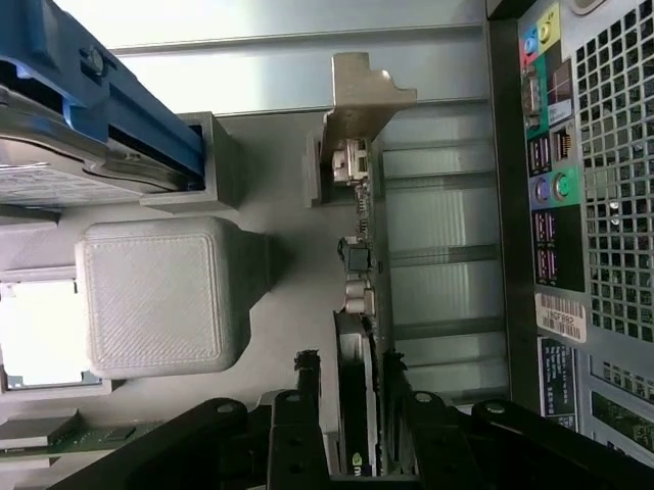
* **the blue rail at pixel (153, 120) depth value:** 12.1 cm
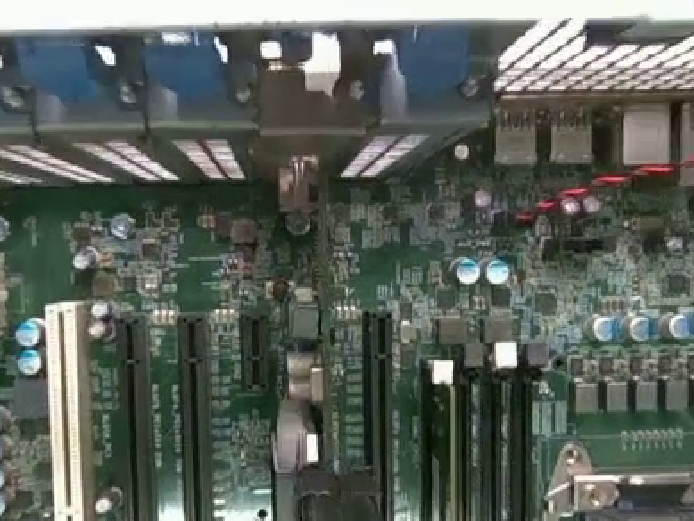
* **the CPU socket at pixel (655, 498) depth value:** 24.6 cm
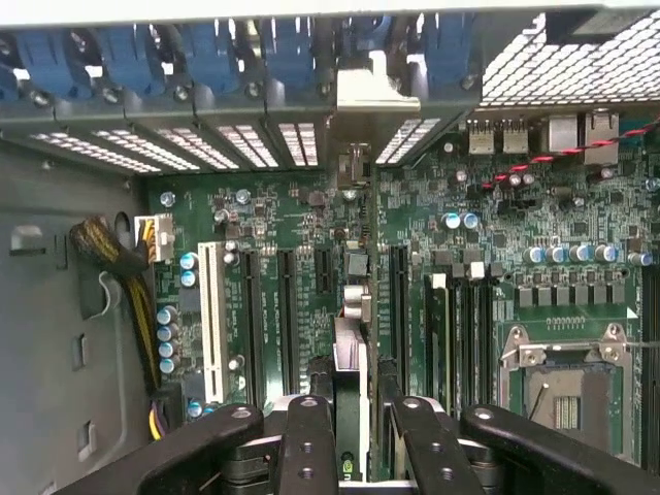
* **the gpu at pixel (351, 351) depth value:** 13.8 cm
